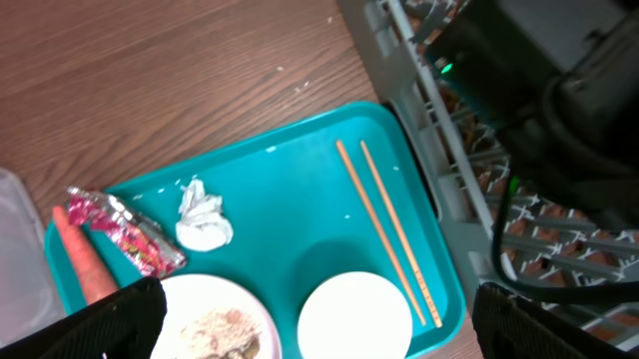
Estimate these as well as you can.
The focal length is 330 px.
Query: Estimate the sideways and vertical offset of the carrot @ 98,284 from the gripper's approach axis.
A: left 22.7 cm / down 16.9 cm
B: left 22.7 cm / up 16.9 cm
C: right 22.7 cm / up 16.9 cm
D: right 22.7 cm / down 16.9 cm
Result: A: left 22.7 cm / down 16.9 cm
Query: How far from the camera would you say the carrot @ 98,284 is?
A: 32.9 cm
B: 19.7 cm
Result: A: 32.9 cm
